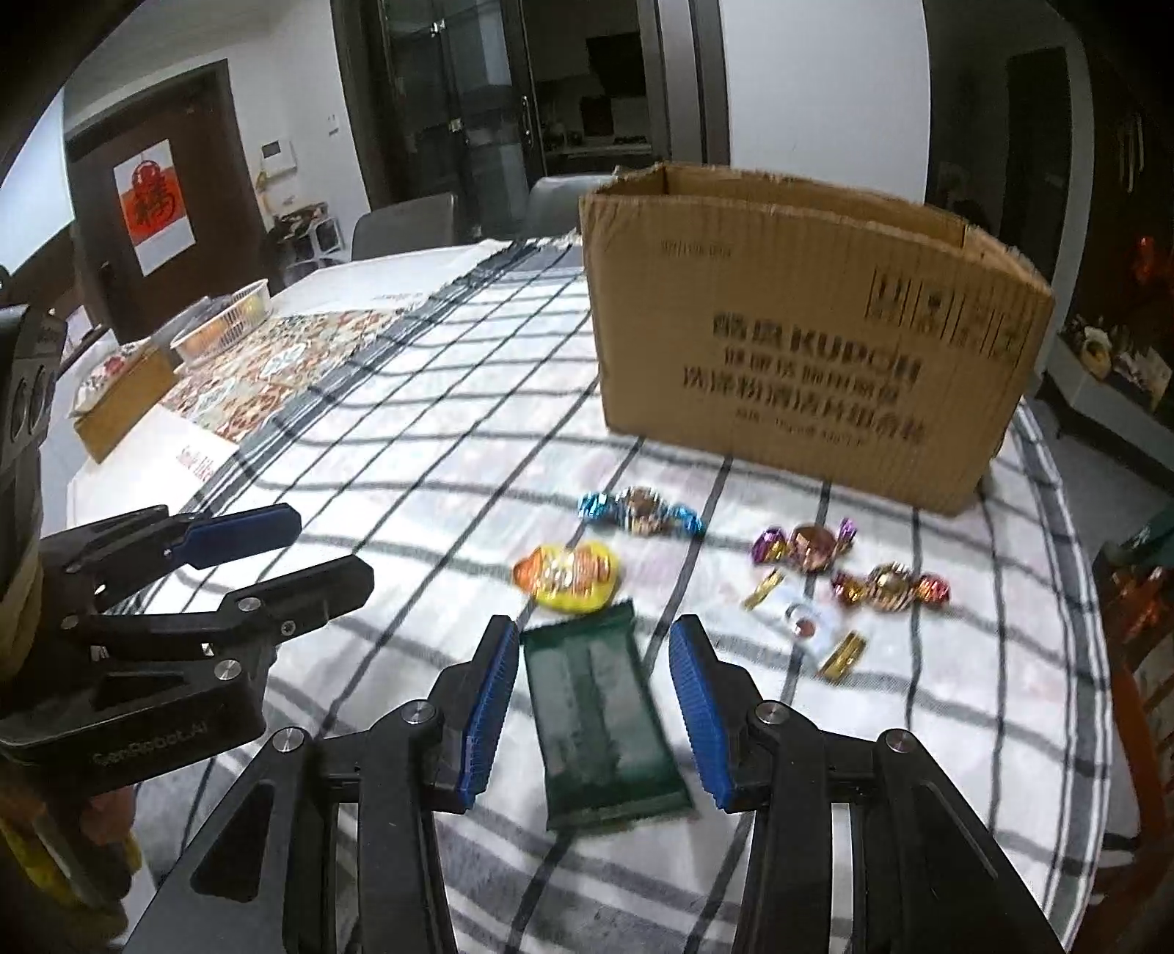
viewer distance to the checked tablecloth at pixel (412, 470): 29 centimeters.
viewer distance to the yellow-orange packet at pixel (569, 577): 20 centimeters.
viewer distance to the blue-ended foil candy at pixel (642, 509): 23 centimeters.
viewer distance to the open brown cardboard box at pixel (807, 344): 19 centimeters.
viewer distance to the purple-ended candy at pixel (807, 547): 20 centimeters.
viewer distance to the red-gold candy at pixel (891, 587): 17 centimeters.
